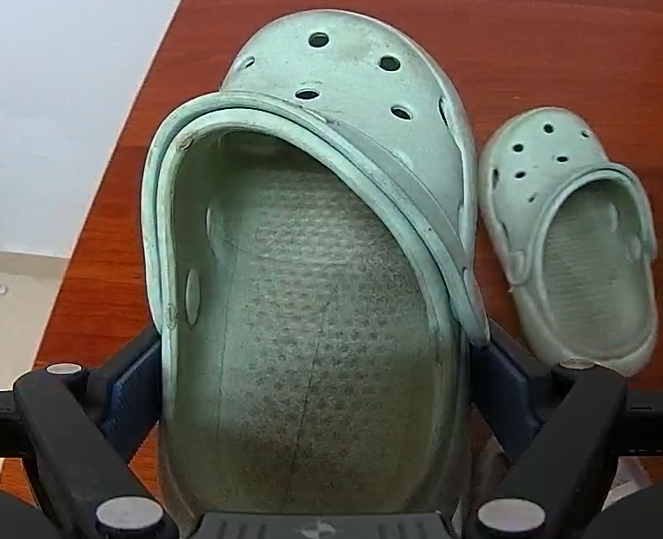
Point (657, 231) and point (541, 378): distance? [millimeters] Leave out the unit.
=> 305
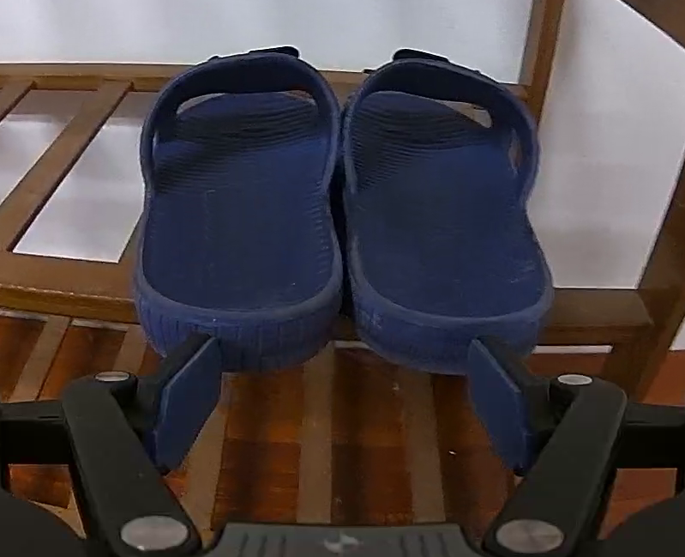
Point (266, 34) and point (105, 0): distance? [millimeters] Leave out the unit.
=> 110
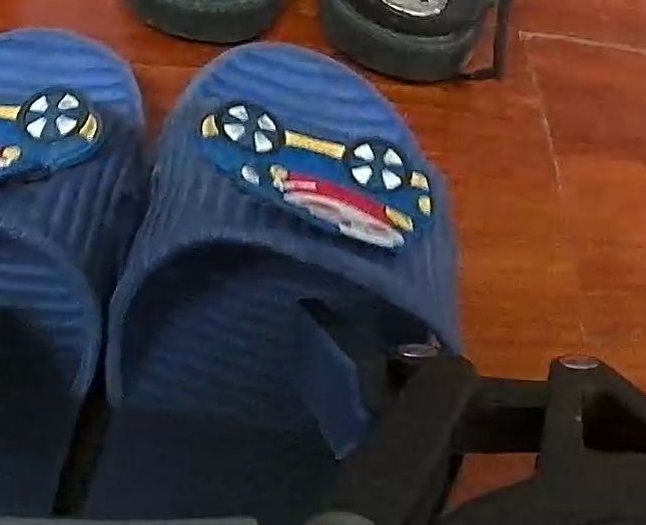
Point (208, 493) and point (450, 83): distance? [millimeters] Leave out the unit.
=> 158
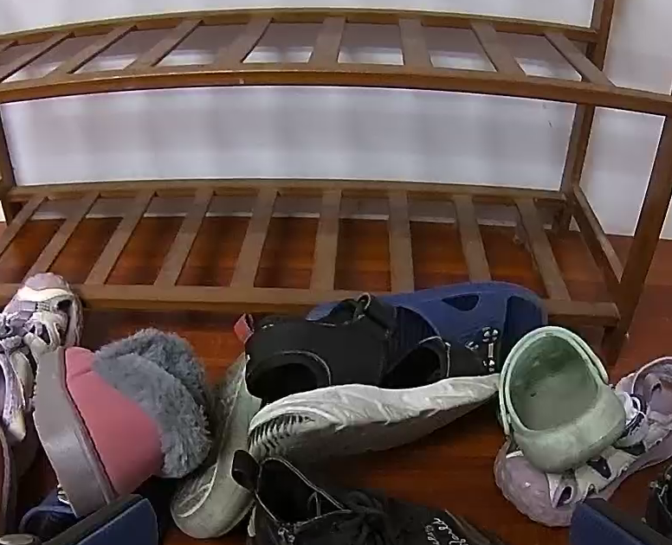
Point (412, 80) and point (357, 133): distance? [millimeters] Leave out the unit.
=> 270
